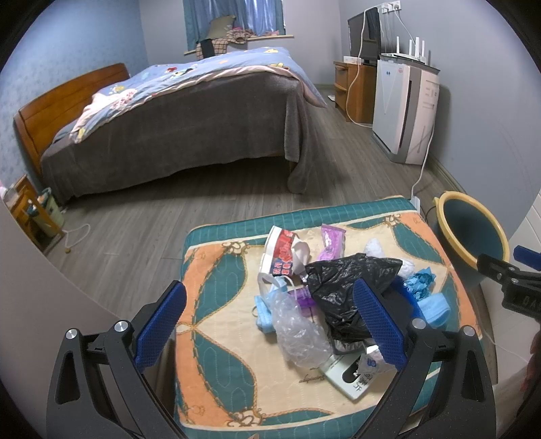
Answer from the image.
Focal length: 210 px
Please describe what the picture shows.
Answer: The picture shows a bedroom in which assorted wrappers, plastic bags and other litter lie on a patterned mat on the floor, with dark gripper parts at the edges of the view and a bed in the background.
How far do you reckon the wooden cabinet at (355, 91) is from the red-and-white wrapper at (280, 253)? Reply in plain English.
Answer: Around 1.515 m.
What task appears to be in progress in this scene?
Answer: Picking up litter
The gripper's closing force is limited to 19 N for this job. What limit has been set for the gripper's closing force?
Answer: 19 N
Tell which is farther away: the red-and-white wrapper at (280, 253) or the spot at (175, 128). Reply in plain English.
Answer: The spot at (175, 128), by depth.
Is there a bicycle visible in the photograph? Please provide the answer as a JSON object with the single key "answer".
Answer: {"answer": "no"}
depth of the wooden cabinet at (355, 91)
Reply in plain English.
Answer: Roughly 1.247 m.
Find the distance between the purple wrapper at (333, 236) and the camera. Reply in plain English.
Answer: About 0.366 m.
